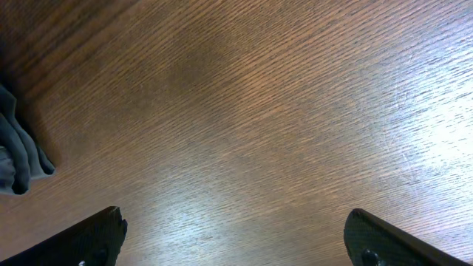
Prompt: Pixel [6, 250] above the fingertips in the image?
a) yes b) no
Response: b

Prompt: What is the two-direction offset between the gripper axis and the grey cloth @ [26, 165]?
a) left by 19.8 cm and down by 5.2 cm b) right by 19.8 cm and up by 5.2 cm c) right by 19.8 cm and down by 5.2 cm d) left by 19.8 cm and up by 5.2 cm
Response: a

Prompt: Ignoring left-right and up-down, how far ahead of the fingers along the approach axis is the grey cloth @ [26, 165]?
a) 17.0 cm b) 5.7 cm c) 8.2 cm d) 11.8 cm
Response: d

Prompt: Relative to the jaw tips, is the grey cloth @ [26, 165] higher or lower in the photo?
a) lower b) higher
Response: b

